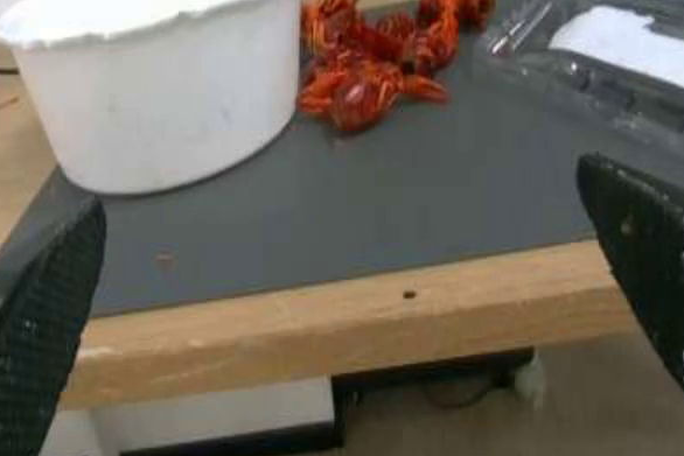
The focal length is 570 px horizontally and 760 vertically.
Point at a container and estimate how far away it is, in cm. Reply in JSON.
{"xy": [156, 60], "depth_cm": 32.5}
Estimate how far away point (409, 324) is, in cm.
24.8
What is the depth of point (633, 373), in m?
1.212
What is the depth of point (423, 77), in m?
0.415
